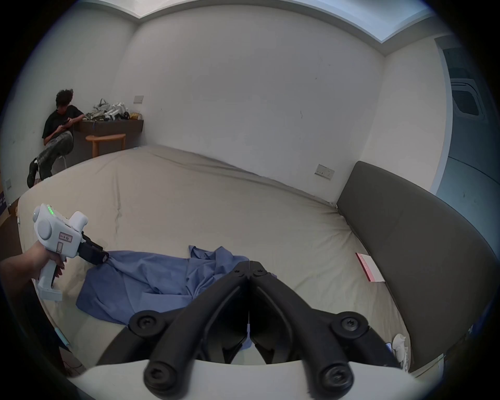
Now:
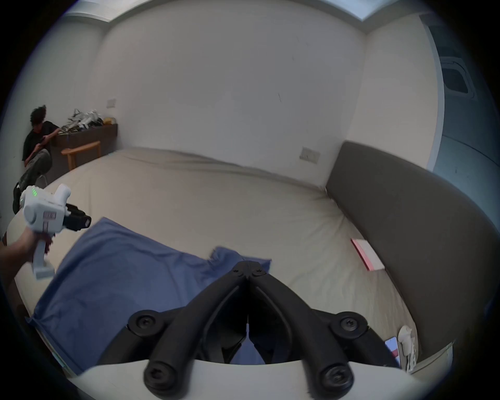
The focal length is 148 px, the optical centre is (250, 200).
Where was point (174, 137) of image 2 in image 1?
[198, 141]
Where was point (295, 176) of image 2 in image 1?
[309, 191]
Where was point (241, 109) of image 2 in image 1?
[265, 123]
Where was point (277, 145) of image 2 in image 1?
[295, 160]
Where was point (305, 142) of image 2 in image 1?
[321, 160]
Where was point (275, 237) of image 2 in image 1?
[290, 242]
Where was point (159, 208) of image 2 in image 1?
[187, 205]
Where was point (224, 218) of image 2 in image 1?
[246, 221]
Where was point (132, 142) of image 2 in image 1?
[157, 140]
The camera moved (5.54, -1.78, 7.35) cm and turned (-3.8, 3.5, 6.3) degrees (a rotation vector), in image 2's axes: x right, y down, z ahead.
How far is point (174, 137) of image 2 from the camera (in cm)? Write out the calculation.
Match in image 1: (198, 141)
Lens distortion: too large to triangulate
Depth by eye: about 114.6 cm
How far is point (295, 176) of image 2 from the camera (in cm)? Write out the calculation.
Match in image 1: (309, 191)
Lens distortion: small
With the camera's turn undone = (309, 191) rotated by (3.8, -3.5, -6.3) degrees = (297, 176)
Parallax in x = 297 - 295 = 2 px, too small to triangulate
Depth by eye: about 128.2 cm
